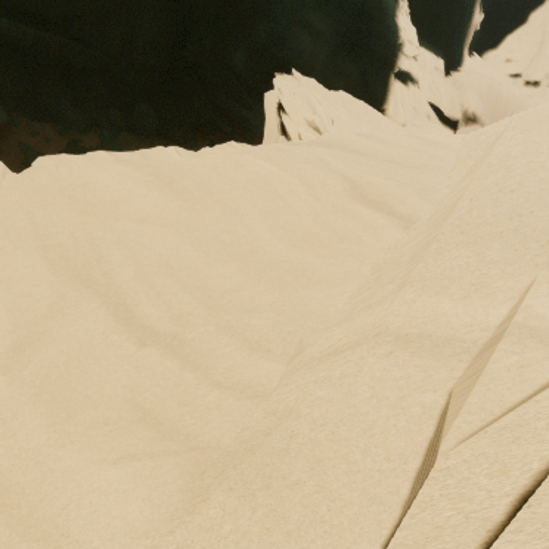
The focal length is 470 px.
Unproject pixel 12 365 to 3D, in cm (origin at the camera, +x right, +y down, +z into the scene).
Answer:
(-248, 87, 437)

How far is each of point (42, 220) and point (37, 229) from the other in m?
0.14

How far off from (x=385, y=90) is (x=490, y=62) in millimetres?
24390

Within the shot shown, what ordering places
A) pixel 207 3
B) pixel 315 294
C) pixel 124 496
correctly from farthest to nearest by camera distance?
pixel 207 3 > pixel 315 294 > pixel 124 496

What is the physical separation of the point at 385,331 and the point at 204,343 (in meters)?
1.85

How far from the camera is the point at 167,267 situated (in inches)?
210

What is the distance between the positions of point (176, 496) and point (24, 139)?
24635 mm

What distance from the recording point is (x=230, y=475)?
232cm

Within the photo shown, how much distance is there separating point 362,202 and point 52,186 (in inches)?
190

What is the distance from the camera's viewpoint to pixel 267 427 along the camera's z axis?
8.32 ft

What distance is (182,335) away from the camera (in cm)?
415

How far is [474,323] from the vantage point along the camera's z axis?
2.37 m

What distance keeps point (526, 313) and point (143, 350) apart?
3.17 metres

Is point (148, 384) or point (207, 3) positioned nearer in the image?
point (148, 384)

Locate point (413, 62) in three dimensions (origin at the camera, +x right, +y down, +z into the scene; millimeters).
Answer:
(10001, -15191, 34955)

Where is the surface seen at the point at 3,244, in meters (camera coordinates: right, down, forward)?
(-3.35, -0.36, 5.75)

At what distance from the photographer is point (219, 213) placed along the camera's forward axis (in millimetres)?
6105

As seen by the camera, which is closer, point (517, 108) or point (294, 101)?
point (294, 101)

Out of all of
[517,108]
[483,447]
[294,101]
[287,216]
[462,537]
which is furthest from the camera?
[517,108]

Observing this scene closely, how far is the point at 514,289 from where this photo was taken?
241 centimetres

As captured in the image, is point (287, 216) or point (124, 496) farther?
point (287, 216)

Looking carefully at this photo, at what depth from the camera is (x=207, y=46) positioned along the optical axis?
26117mm

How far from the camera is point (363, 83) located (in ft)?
104
